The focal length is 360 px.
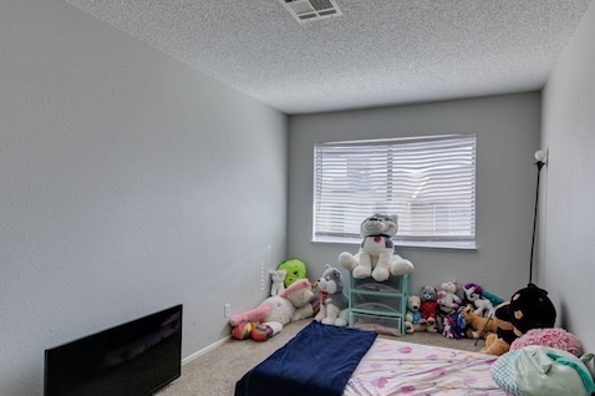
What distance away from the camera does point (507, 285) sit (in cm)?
341

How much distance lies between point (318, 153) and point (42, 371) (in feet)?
10.7

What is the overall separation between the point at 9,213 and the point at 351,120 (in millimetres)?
3249

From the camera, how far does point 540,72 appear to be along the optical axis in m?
2.87

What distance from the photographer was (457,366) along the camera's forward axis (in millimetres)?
2233

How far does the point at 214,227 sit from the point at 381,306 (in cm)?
185

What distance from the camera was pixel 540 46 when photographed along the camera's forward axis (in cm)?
239

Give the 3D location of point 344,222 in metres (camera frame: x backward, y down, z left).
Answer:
(-4.29, 0.30, -0.58)

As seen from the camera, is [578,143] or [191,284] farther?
[191,284]

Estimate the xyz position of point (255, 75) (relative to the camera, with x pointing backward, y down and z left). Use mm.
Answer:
(-3179, -1063, 345)

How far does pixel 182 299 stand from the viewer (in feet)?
9.64

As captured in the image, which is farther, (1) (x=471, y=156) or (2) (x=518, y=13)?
(1) (x=471, y=156)

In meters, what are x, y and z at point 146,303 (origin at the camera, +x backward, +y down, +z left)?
(-2.64, 0.75, 1.06)

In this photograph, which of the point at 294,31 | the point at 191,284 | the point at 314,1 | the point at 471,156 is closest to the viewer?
the point at 314,1

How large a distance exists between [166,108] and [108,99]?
456mm

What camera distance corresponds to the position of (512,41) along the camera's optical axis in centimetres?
234

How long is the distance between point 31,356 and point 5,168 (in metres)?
0.98

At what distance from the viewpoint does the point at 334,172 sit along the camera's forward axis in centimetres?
436

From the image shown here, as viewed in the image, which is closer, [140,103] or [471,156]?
[140,103]

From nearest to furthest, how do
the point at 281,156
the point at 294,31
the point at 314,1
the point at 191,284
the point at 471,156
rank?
1. the point at 314,1
2. the point at 294,31
3. the point at 191,284
4. the point at 471,156
5. the point at 281,156

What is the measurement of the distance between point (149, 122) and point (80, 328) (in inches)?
55.2

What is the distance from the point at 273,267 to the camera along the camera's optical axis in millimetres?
4203

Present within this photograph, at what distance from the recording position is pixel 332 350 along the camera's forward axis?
2509 millimetres
